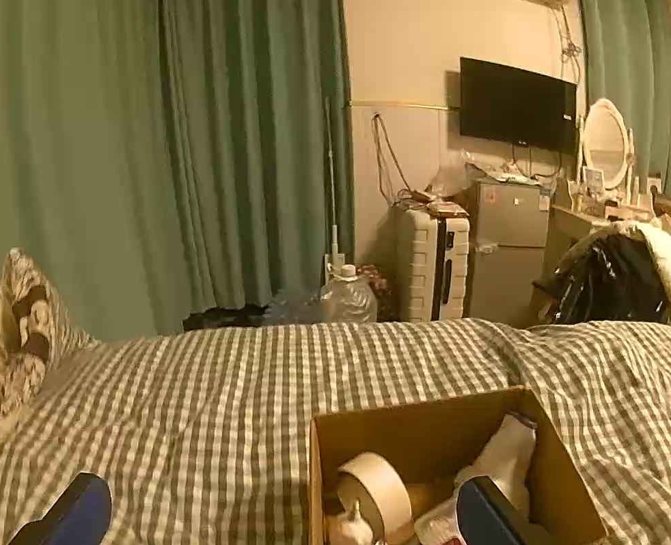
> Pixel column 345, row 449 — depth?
Roughly 37.7 centimeters
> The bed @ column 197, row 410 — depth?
Roughly 49.2 centimeters
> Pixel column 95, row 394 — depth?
Roughly 49.7 centimeters
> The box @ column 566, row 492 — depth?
Roughly 27.6 centimeters
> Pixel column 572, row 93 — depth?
Roughly 199.8 centimeters
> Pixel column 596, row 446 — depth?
Roughly 39.9 centimeters
